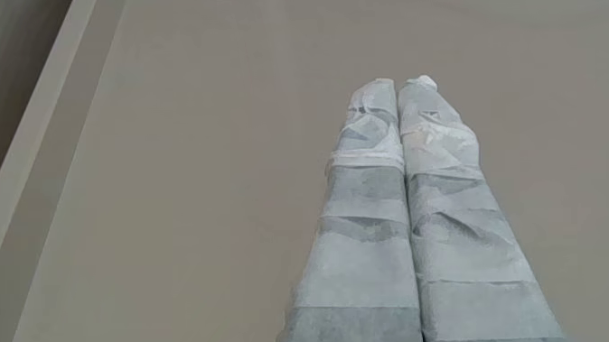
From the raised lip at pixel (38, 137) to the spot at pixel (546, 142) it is 9.9 inches.
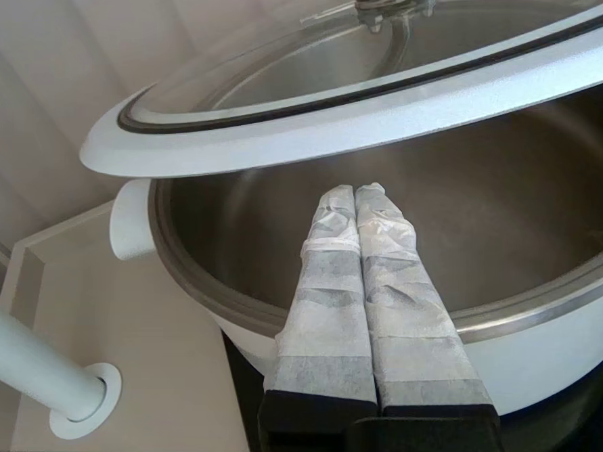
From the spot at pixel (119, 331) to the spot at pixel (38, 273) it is 6.3 inches.
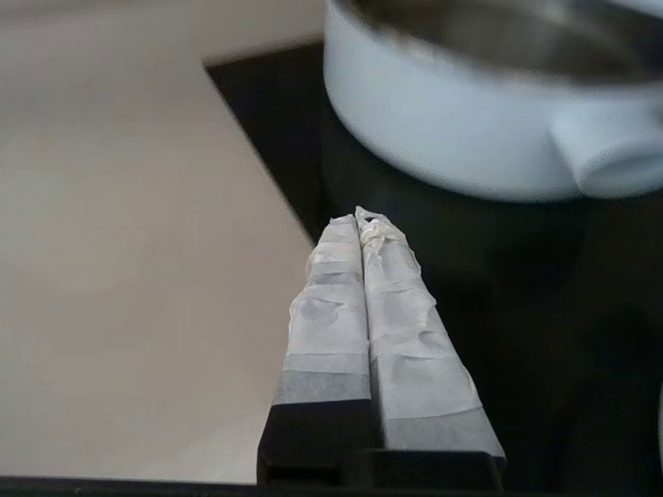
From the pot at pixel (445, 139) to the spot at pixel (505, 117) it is 1.7 inches.
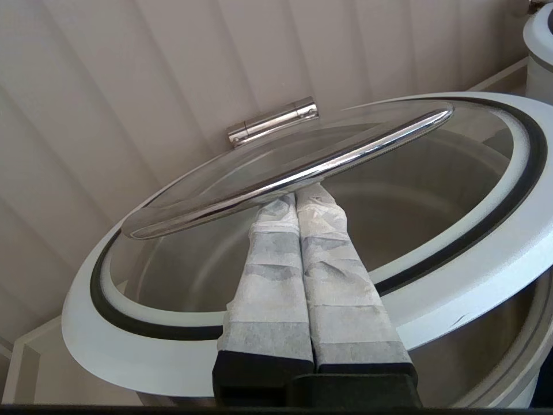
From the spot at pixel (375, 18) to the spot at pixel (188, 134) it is 10.8 inches.
